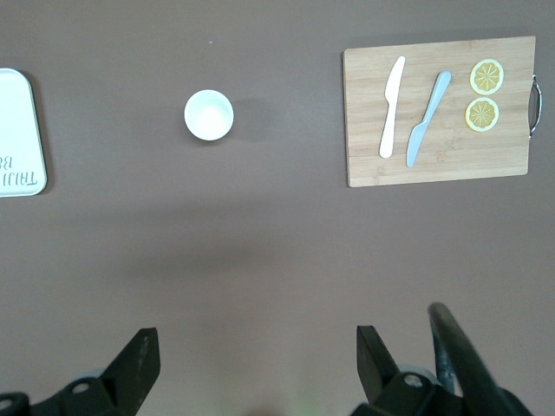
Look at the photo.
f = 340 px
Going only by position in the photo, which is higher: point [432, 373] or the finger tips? the finger tips
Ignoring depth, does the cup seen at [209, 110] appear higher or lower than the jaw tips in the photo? higher
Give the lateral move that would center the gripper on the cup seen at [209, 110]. left by 9.9 cm
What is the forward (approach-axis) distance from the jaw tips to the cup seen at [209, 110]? approximately 40.0 cm
